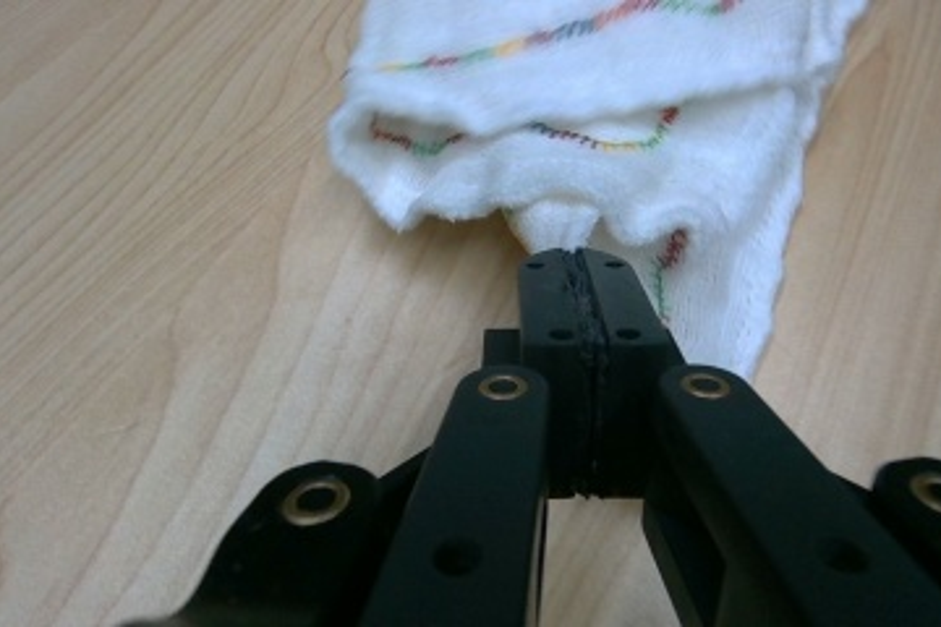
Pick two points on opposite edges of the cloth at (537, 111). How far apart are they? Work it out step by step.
Real size ~ 12.4 cm
Opposite edges: (354, 58), (801, 188)
Size in the image = sqrt((801 - 354)**2 + (188 - 58)**2) = 466 px
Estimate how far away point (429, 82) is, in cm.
13.2
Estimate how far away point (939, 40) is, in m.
0.192
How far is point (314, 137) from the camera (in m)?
0.169
